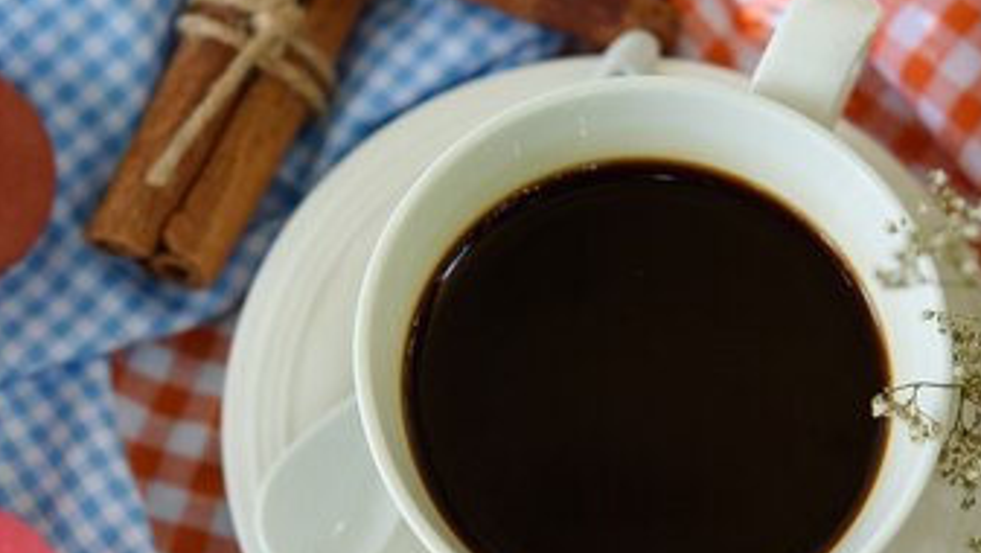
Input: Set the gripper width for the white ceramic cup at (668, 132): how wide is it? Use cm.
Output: 10.2 cm.
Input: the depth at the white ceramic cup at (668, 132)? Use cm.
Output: 52.2 cm.
